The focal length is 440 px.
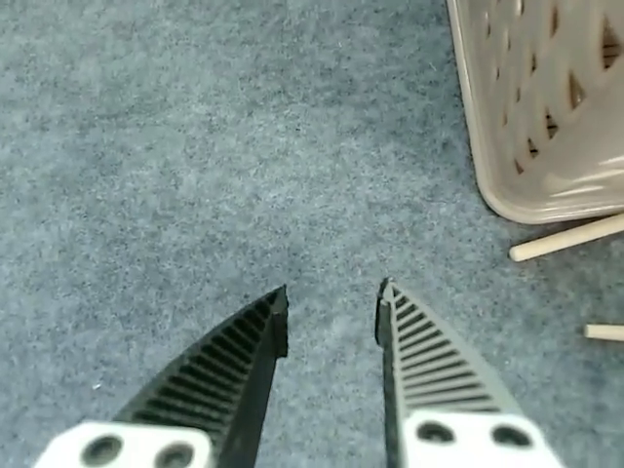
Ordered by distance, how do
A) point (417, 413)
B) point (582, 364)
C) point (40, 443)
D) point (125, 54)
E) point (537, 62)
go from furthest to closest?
point (125, 54), point (40, 443), point (582, 364), point (537, 62), point (417, 413)

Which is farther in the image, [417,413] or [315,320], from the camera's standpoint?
[315,320]

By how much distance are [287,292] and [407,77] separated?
100 mm

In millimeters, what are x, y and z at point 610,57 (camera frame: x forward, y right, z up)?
(74, 51, 30)

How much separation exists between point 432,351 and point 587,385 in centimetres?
9.0

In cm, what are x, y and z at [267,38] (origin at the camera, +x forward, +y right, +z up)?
(19.6, -1.9, 8.7)

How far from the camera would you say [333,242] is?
0.173 metres

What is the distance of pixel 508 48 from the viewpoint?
0.409 feet

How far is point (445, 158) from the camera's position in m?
0.171

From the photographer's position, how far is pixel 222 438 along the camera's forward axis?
7.6cm

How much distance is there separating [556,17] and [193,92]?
0.492 feet

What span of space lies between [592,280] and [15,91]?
26.7 centimetres

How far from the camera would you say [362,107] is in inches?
7.15

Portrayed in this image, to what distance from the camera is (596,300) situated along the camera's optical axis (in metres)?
0.152

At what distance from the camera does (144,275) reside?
18.5 cm

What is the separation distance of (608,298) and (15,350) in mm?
235

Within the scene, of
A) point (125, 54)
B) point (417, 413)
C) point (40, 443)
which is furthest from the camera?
point (125, 54)

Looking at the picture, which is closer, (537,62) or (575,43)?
(575,43)

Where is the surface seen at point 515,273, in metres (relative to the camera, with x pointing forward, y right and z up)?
(0.159, 0.073, -0.014)

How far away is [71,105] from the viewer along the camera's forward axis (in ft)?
0.686

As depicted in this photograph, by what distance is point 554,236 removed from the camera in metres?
0.156

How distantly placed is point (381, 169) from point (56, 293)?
5.87 inches

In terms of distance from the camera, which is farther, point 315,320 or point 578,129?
point 315,320
